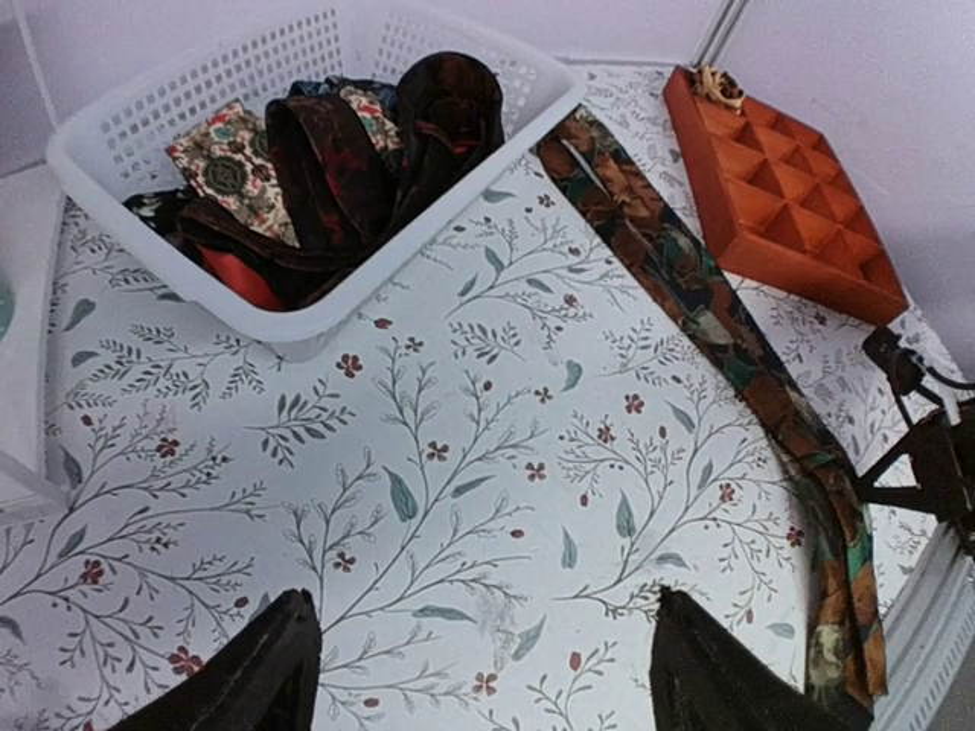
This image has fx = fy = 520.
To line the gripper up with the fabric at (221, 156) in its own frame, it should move 0.188 metres to the left and 0.080 metres up.
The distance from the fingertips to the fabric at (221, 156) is 0.352 metres.
